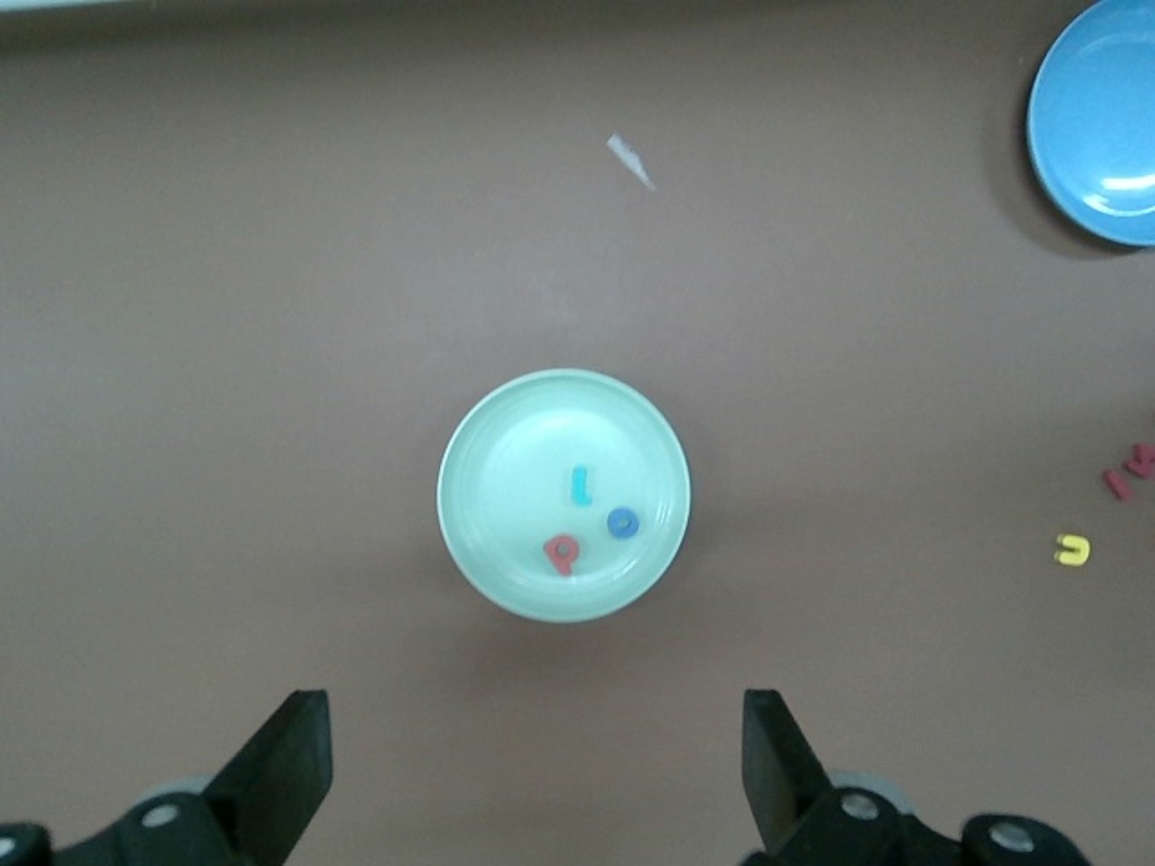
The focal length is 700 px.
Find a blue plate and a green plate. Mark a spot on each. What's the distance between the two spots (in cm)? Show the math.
Blue plate: at (1092, 98), depth ≈ 55.6 cm
Green plate: at (563, 486), depth ≈ 56.9 cm
Offset across the image ≈ 52.5 cm
Depth offset = 56.9 - 55.6 = 1.3 cm
Total distance = √(offset across the image² + depth offset²) = √(52.5² + 1.3²) = 52.5 cm
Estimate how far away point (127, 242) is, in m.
0.550
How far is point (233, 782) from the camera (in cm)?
11.5
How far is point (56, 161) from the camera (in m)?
0.545
